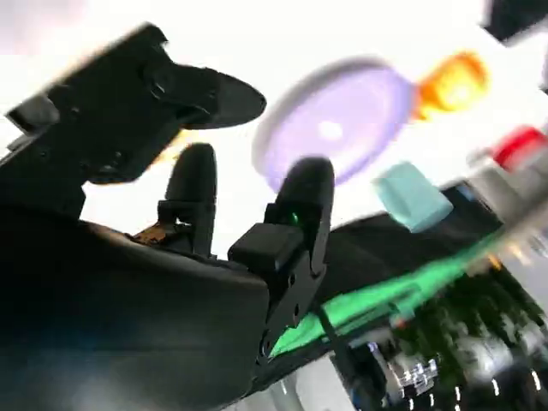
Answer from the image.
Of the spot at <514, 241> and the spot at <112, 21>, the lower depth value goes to the spot at <112, 21>.
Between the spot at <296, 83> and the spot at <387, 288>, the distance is 74 centimeters.
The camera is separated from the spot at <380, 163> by 52 centimeters.
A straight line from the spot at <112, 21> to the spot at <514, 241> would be 223 centimeters long.
